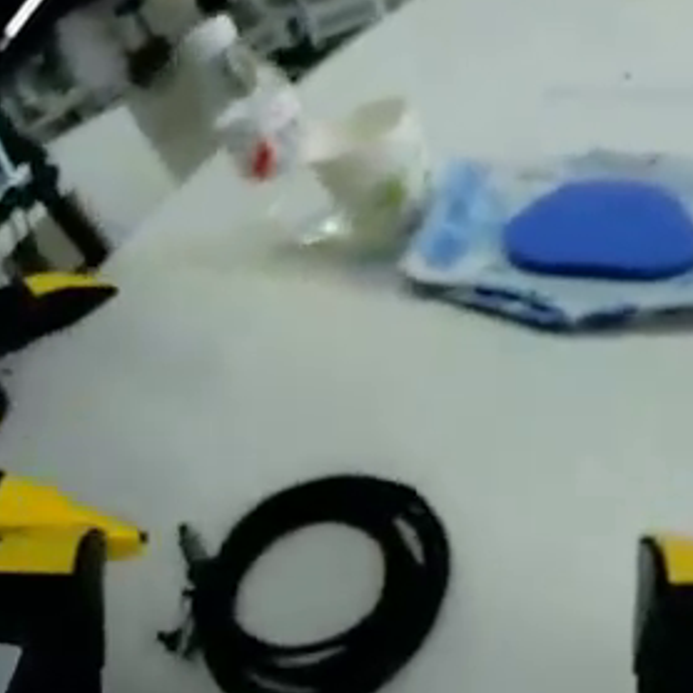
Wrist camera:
[request] If I'm looking through this camera, how far away is the paper cup at column 367, row 158?
(A) 0.287 metres
(B) 0.506 metres
(C) 0.890 metres
(D) 0.163 metres
[reply] A
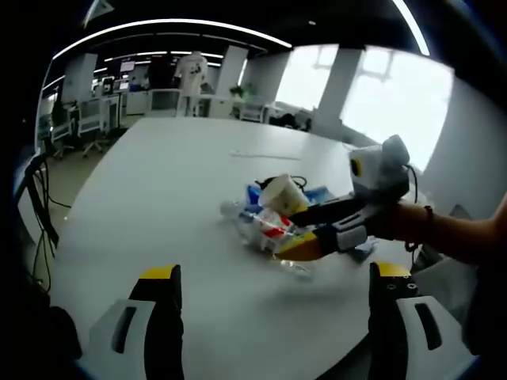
[request] If I'm looking through this camera, how far away is the white paper cup?
(A) 1.014 metres
(B) 0.254 metres
(C) 0.507 metres
[reply] B
